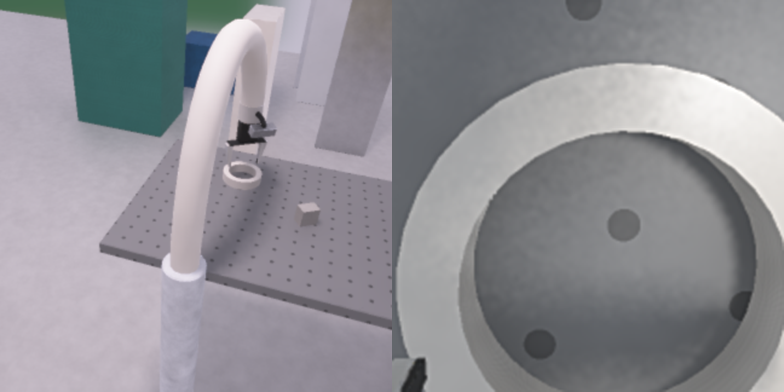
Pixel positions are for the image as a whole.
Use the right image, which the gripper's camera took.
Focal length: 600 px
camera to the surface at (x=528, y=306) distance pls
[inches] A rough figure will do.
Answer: 6 in.
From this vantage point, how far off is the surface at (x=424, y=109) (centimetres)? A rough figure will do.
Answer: 15 cm.
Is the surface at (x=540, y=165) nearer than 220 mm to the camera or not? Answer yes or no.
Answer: Yes.
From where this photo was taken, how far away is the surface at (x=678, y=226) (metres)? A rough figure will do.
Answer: 0.16 m.
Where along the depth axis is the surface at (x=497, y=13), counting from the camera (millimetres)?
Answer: 149 mm.
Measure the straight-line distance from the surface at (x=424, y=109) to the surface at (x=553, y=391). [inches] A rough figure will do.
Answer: 3 in.
